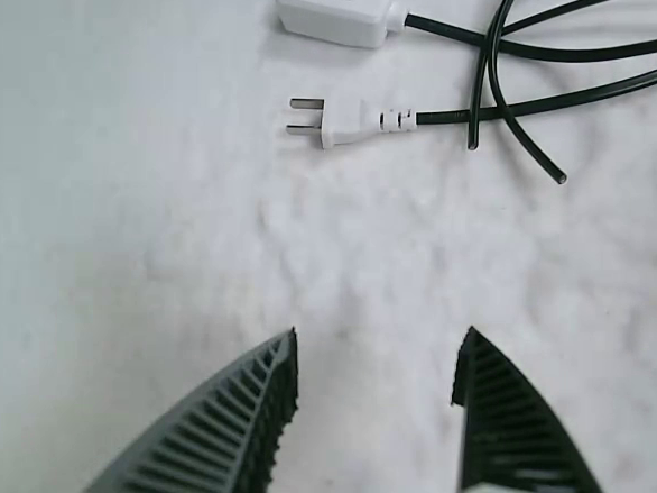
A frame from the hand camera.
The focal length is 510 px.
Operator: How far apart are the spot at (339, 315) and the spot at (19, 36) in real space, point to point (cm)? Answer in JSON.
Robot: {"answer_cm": 24.5}
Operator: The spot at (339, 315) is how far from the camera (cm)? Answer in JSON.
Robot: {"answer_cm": 18.7}
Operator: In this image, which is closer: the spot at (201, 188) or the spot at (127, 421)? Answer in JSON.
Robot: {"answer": "spot at (127, 421)"}
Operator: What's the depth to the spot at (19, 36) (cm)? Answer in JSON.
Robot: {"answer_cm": 28.2}
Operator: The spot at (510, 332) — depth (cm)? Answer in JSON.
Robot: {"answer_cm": 17.2}
